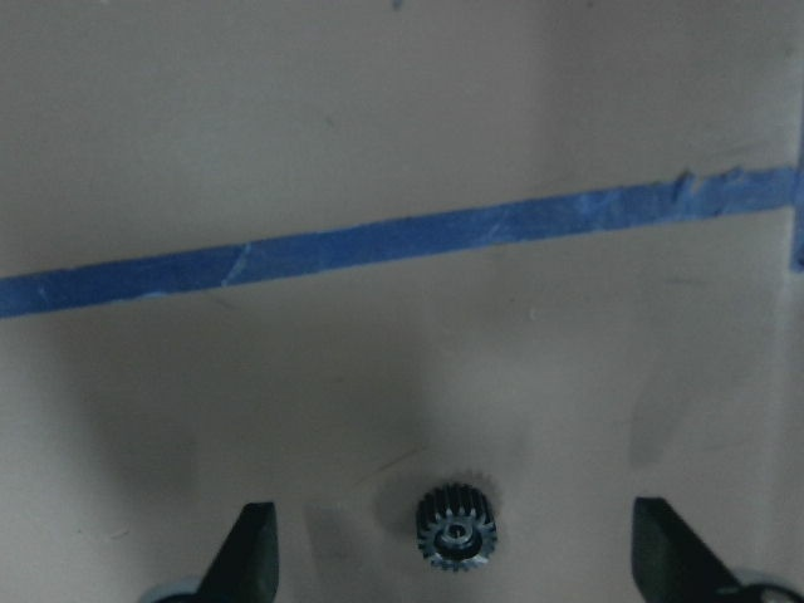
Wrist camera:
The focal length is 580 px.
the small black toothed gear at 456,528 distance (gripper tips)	5 mm.
